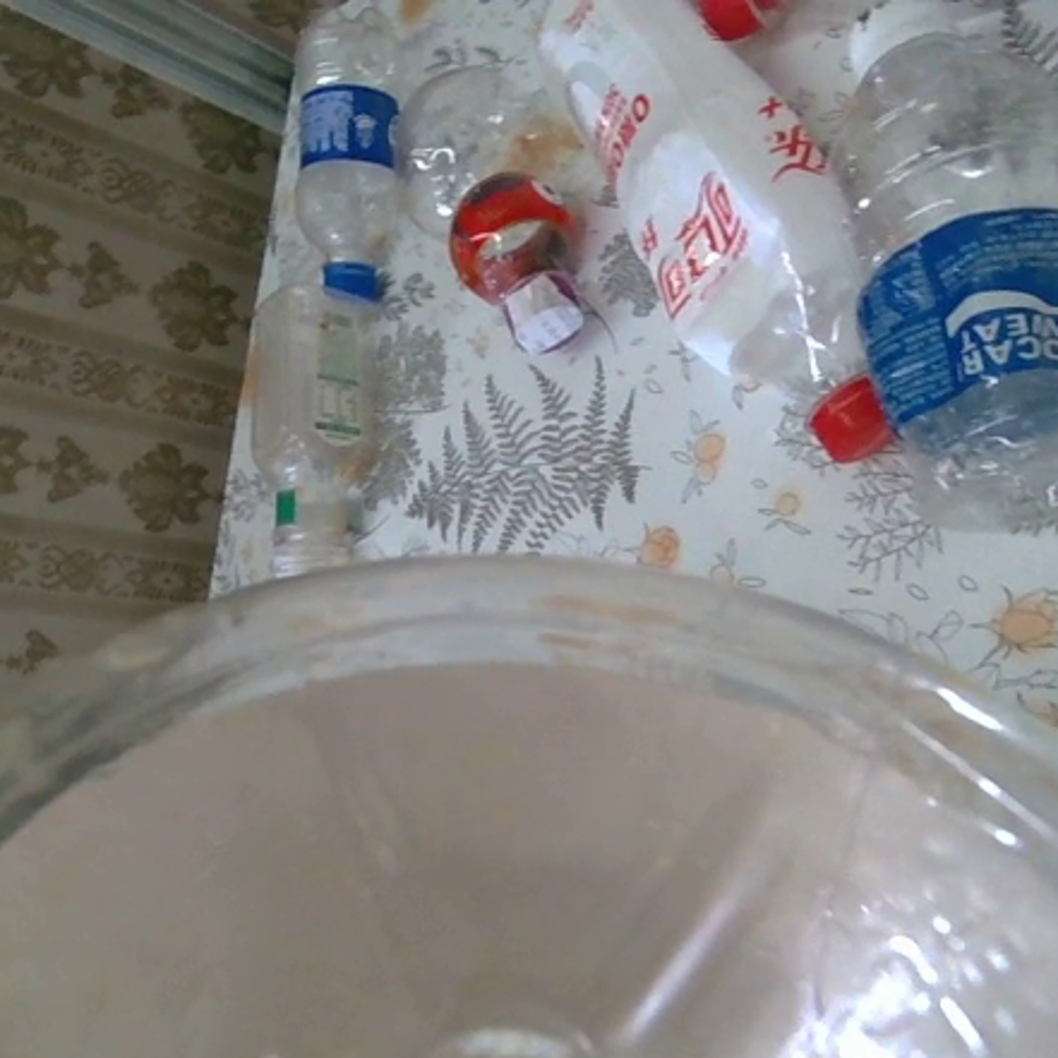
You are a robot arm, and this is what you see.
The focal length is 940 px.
To centre the blue-labelled bottle at (x=1023, y=397) by extending the frame, which side should I extend, left or right? right
When painting this scene from back to front, would the red-labelled bottle at (x=517, y=233) be painted after the blue-labelled bottle at (x=1023, y=397)? no
Which edge of the image, left or right, should be trimmed inward to remove the red-labelled bottle at (x=517, y=233) while keeping the blue-labelled bottle at (x=1023, y=397)? left
If the gripper traveled in a straight line from the camera to each object, which trip would be shorter, the red-labelled bottle at (x=517, y=233) or the blue-labelled bottle at (x=1023, y=397)? the blue-labelled bottle
